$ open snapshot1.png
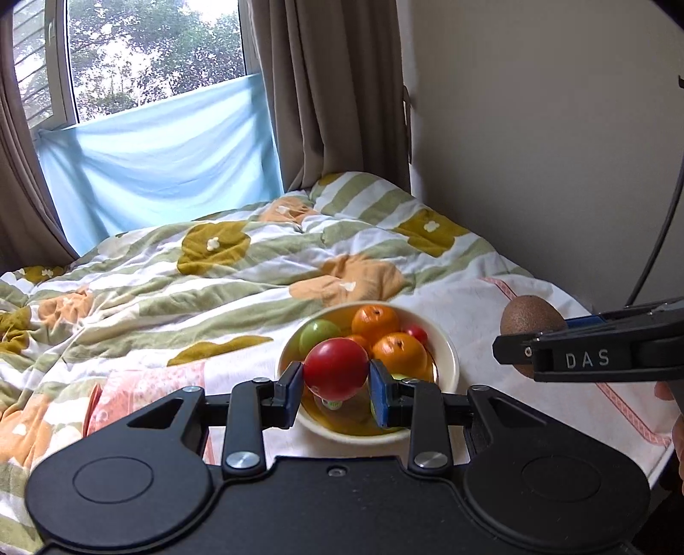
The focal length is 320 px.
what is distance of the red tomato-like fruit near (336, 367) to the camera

About 13.9 centimetres.

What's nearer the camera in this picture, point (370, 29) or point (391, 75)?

Closer: point (370, 29)

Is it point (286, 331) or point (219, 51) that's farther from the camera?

Point (219, 51), it's more distant.

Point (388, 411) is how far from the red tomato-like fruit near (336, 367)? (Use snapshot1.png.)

4.1 centimetres

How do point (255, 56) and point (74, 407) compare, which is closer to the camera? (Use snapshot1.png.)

point (74, 407)

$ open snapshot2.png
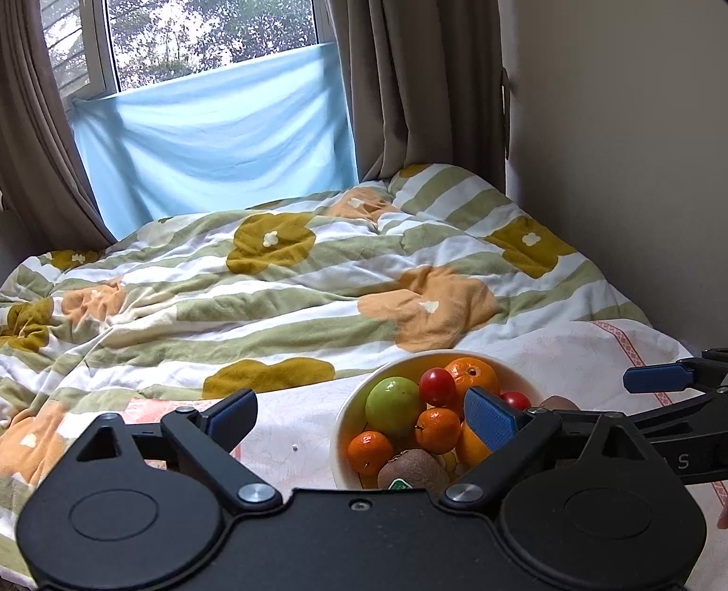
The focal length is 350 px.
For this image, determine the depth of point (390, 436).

Point (390, 436) sits about 27.4 centimetres away.

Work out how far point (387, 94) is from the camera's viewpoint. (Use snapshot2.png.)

It's 102.0 centimetres away.

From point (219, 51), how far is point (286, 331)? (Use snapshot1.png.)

It's about 133.1 centimetres.

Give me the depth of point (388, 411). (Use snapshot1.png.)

Roughly 10.3 centimetres from the viewpoint.

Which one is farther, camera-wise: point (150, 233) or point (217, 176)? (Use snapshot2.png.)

That's point (217, 176).

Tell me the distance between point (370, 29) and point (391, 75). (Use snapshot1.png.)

~24.7 centimetres

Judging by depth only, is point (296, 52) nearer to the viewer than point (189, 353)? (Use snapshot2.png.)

no

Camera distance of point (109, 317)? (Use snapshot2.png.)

The camera is 76.8 centimetres from point (109, 317).

